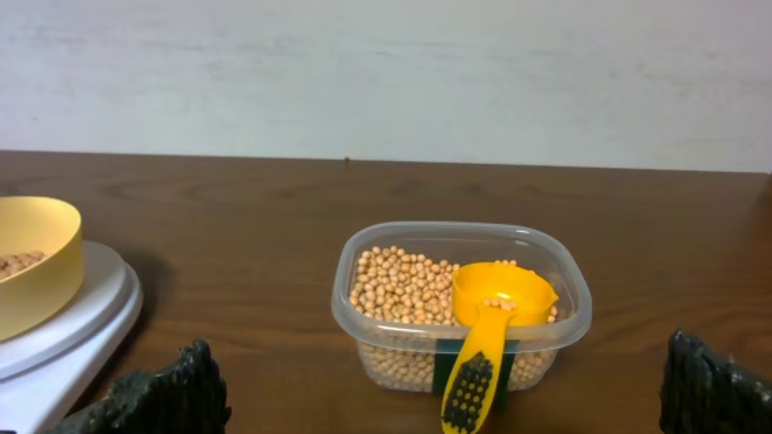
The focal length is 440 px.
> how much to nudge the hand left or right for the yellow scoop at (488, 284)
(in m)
right 0.038 meters
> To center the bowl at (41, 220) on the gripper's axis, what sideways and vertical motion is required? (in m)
left 0.277 meters / down 0.051 meters
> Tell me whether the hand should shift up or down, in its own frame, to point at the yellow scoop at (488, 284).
down
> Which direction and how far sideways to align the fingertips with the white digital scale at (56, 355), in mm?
left 231 millimeters
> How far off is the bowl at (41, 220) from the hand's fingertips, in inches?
13.8 inches
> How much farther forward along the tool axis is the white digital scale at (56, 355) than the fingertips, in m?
0.139 meters
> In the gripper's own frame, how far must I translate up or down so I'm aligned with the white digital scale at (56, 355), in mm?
down 110 millimeters
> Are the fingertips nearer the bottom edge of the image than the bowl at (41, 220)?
yes
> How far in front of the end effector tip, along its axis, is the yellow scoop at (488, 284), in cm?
19.3 centimeters
